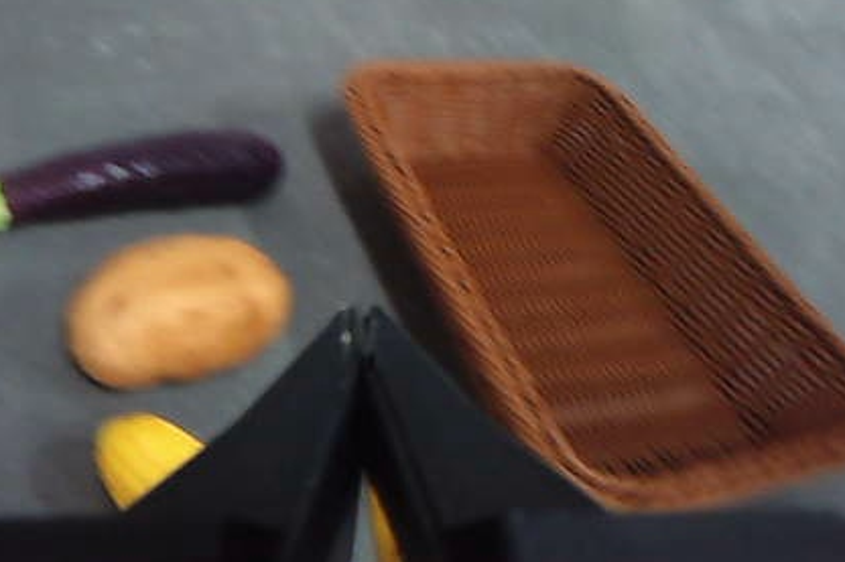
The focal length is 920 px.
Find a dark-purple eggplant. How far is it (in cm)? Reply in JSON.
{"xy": [110, 179], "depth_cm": 45.5}
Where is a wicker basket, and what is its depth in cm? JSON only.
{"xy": [610, 272], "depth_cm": 53.6}
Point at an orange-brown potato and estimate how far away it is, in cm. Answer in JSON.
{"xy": [179, 307], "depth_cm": 37.6}
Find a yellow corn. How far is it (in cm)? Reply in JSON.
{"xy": [149, 455], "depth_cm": 34.0}
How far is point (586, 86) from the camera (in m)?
0.592
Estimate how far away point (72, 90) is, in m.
0.545
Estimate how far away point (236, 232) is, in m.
0.490
